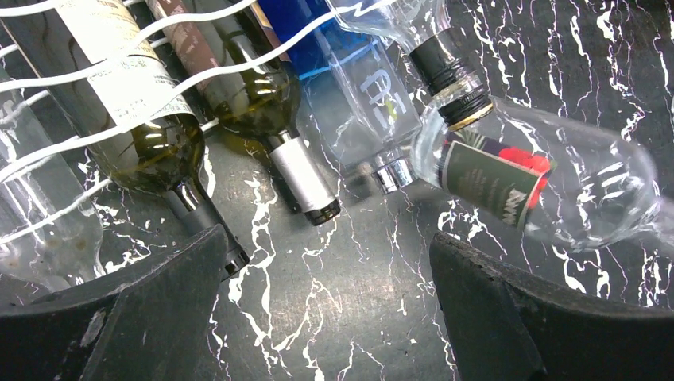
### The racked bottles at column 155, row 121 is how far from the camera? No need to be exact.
23 centimetres

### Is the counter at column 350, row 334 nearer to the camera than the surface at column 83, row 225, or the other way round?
the surface at column 83, row 225

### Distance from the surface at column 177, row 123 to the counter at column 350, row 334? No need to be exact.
24 centimetres

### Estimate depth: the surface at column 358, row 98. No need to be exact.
27 centimetres

